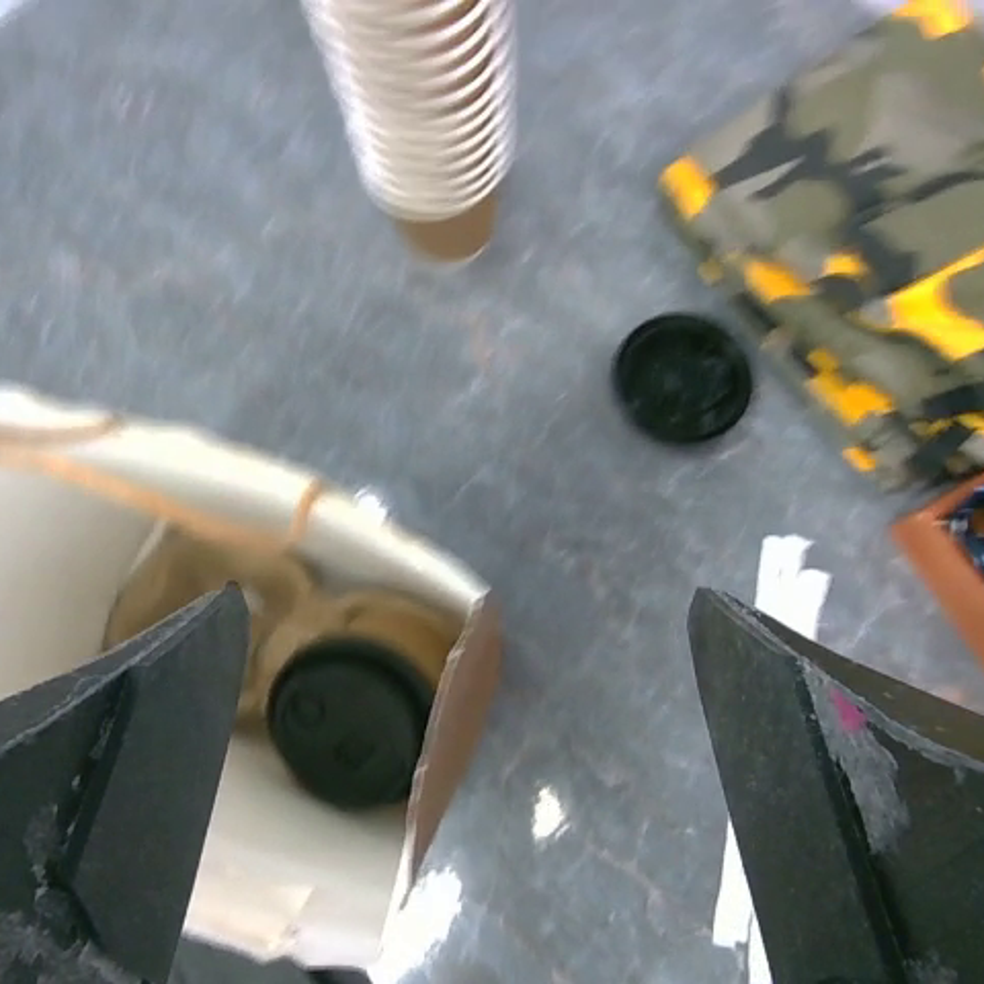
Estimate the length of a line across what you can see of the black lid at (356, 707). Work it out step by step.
True span ≈ 7.5 cm
Edges: (314, 792), (383, 655)
Span in the image = √((383 − 314)² + (792 − 655)²) = 153 px
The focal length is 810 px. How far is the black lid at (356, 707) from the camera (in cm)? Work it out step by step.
Distance = focal length × true span / span in the image = 810 × 7.5 / 153 = 39.7 cm
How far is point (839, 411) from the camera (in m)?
0.51
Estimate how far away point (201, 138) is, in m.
0.60
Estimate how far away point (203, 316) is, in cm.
56.6
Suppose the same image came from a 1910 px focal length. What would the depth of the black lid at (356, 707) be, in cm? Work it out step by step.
Distance = focal length × true span / span in the image = 1910 × 7.5 / 153 = 93.6 cm
